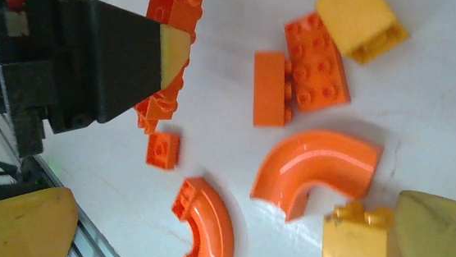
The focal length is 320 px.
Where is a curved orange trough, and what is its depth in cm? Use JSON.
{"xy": [339, 161], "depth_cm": 18.7}
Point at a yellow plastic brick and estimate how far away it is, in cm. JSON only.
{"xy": [360, 21], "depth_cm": 16.8}
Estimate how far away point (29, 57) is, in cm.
13.2
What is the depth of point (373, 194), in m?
0.182
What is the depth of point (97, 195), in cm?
37.6
